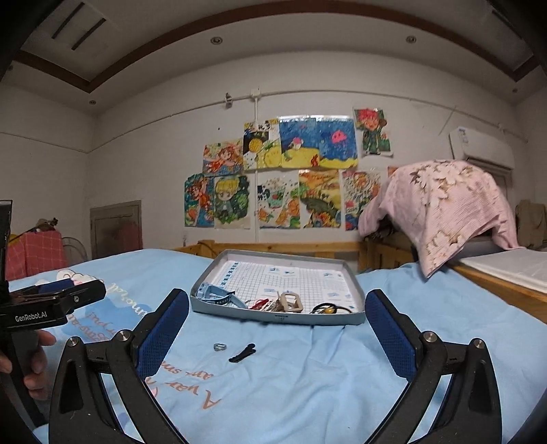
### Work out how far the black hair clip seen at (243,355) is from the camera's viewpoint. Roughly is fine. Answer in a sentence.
Its depth is about 27 cm.

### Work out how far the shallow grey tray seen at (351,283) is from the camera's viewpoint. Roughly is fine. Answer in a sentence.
Its depth is about 48 cm.

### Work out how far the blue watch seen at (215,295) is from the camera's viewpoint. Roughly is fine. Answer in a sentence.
Its depth is about 42 cm.

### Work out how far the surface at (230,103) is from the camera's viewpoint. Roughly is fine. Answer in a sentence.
Its depth is about 135 cm.

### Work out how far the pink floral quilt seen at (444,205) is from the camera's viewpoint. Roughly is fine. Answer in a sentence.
Its depth is about 44 cm.

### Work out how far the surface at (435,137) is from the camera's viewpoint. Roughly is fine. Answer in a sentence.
Its depth is about 111 cm.

